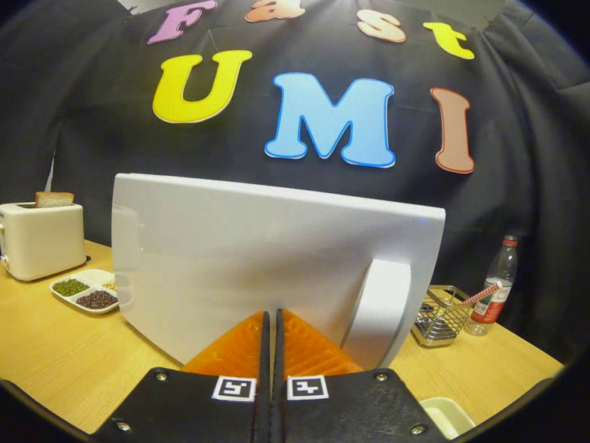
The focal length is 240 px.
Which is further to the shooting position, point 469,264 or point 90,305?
point 469,264

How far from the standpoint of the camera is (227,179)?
593 mm

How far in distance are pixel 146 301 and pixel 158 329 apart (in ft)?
0.124

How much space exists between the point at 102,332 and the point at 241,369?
30.4cm

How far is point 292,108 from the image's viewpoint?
0.577m

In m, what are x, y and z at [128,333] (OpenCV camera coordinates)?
(-0.226, 0.182, 0.247)

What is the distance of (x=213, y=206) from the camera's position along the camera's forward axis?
0.166m

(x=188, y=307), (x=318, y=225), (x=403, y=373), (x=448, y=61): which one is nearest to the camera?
(x=318, y=225)

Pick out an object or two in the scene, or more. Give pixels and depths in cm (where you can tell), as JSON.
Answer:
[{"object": "white microwave door", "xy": [256, 259], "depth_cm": 15.5}, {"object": "water bottle", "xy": [491, 310]}, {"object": "wire basket", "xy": [442, 316]}, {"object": "wooden table", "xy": [40, 355]}, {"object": "toaster", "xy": [42, 239]}]

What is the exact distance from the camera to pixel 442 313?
0.306 meters

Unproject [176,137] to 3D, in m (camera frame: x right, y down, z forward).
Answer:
(-0.323, -0.266, 0.583)

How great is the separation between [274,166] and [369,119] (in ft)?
0.950

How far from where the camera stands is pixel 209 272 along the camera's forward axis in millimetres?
170

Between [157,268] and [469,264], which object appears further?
[469,264]

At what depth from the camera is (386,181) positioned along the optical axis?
22.73 inches

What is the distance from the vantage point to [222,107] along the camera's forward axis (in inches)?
22.74

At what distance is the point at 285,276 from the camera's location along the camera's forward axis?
5.88 inches

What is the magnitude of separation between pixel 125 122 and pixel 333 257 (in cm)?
79.5
